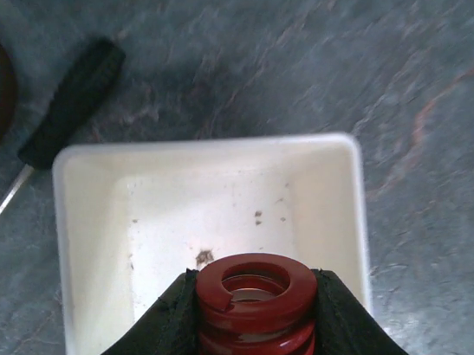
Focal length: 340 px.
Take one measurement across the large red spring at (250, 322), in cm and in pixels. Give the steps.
True size ≈ 2.6 cm
Opposite edges: (201, 322), (314, 322)
Size in pixels = 314 - 201 = 113 px
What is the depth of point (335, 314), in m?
0.07
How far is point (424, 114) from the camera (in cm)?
21.7
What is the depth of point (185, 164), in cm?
17.6
